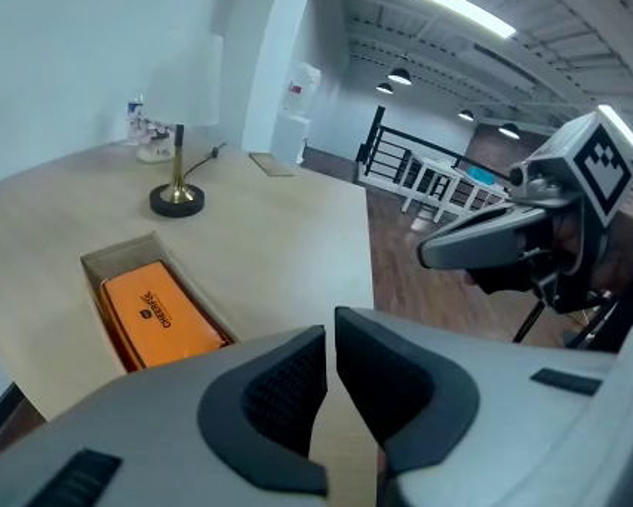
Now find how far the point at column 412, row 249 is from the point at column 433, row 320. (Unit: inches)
That's roughly 36.0 inches.
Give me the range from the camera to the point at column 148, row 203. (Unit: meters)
Close to 0.434 meters.
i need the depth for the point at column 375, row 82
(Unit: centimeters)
About 401.4 centimeters from the camera.
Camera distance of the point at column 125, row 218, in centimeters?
37.8 centimeters.
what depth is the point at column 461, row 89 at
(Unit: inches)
It's roughly 146.1 inches from the lens.
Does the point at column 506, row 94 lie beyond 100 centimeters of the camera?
yes
